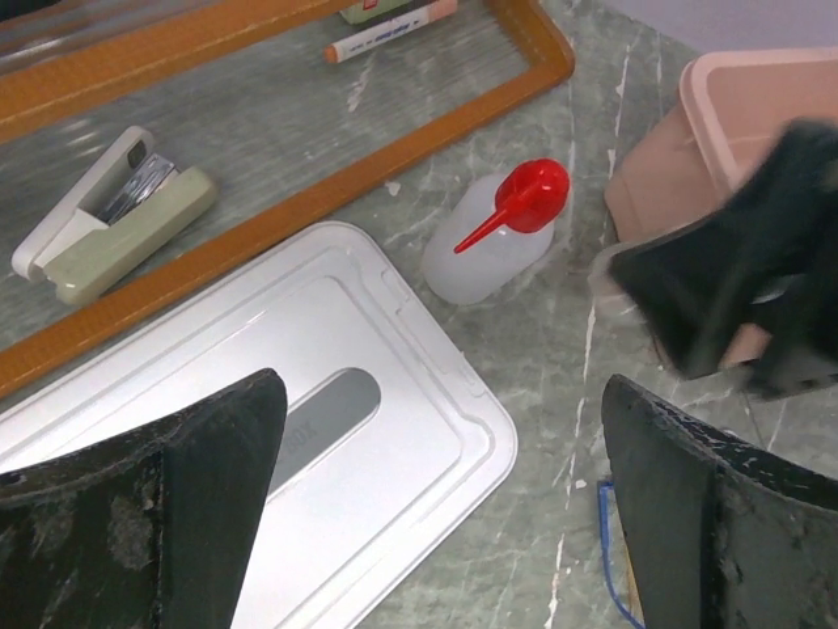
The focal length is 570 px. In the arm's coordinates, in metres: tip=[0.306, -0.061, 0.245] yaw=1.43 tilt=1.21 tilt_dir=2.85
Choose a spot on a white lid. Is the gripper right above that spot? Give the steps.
White lid: at (317, 315)
Where the gripper would land: (325, 444)
Gap right in the picture ≈ -0.012 m
Gap up in the picture ≈ 0.082 m
Picture right, in the arm's axes = (cos(yaw), sin(yaw)) = (cos(1.43), sin(1.43)) = (0.140, 0.990)
Picture up, in the arm's axes = (-sin(yaw), cos(yaw)) = (-0.990, 0.140)
Move = gap right · picture right + gap up · picture up = -0.012 · (0.140, 0.990) + 0.082 · (-0.990, 0.140) = (-0.083, 0.000) m
New position = tip + move = (0.306, -0.061) + (-0.083, 0.000) = (0.223, -0.061) m
Length of the move = √((-0.083)² + 0.000²) = 0.083 m
Lined up (within 0.02 m)? 0.083 ≥ 0.02, so no
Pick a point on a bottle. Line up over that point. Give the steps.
Bottle: at (495, 256)
Where the gripper would land: (325, 444)
Gap right in the picture ≈ 0.078 m
Gap up in the picture ≈ 0.105 m
Picture right, in the arm's axes = (cos(yaw), sin(yaw)) = (cos(1.43), sin(1.43)) = (0.140, 0.990)
Picture up, in the arm's axes = (-sin(yaw), cos(yaw)) = (-0.990, 0.140)
Move = gap right · picture right + gap up · picture up = 0.078 · (0.140, 0.990) + 0.105 · (-0.990, 0.140) = (-0.093, 0.092) m
New position = tip + move = (0.306, -0.061) + (-0.093, 0.092) = (0.213, 0.031) m
Length of the move = √((-0.093)² + 0.092²) = 0.131 m
Lined up already (within 0.02 m)? 0.131 ≥ 0.02, so no
